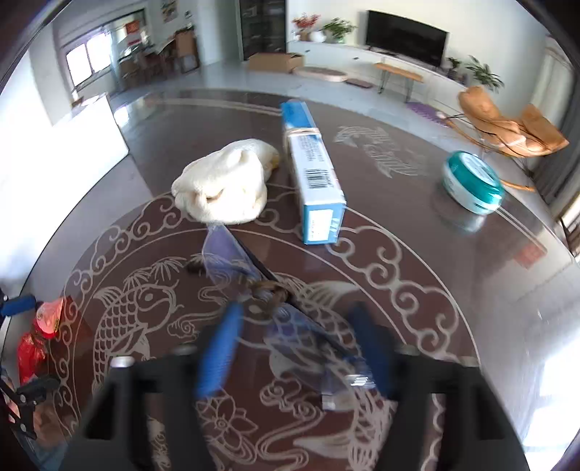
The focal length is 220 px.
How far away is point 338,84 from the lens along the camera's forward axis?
1.780m

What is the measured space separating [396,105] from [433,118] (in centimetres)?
35.7

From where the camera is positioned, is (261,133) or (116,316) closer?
(116,316)

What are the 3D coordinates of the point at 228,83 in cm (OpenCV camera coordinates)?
(-72.8, -186.1, 192.9)

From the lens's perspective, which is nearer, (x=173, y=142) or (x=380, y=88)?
(x=173, y=142)

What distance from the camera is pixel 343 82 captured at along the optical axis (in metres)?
1.818

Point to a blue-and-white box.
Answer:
(315, 174)

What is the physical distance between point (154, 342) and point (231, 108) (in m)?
0.352

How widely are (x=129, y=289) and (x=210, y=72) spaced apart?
11.714 feet

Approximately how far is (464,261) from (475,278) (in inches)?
0.70

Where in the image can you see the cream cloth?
(225, 181)

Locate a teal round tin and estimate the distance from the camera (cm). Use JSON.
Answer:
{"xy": [473, 181], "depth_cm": 15.7}

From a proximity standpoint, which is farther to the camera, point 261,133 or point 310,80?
point 310,80

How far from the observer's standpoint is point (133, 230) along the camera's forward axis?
6.87 inches

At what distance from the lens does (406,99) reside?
1633mm

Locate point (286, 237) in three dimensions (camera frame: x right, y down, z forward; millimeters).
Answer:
(-4, -8, 164)

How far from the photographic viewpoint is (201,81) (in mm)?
2128

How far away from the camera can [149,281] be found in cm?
14.8

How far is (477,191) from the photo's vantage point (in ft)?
0.514

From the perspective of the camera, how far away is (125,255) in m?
0.160
